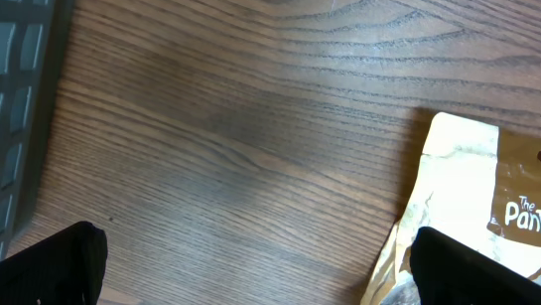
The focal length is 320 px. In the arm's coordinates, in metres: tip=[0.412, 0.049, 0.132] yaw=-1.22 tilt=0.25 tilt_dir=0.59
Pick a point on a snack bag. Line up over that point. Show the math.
Snack bag: pixel (490, 196)
Spot straight below the gripper: (265, 132)
Gap right in the picture ≈ 0.149 m
Gap up in the picture ≈ -0.034 m
Picture right, in the arm's axes = (cos(yaw), sin(yaw)) = (cos(-1.22), sin(-1.22)) = (0.344, -0.939)
Picture up, in the arm's axes = (-sin(yaw), cos(yaw)) = (0.939, 0.344)
Move = gap right × picture right + gap up × picture up = 0.149 × (0.344, -0.939) + (-0.034) × (0.939, 0.344) = (0.019, -0.152) m
New position = tip + move = (0.412, 0.049) + (0.019, -0.152) = (0.431, -0.103) m
Distance to move = √(0.019² + (-0.152)²) = 0.153 m
Lined up before the move (within 0.02 m)? 0.153 ≥ 0.02, so no
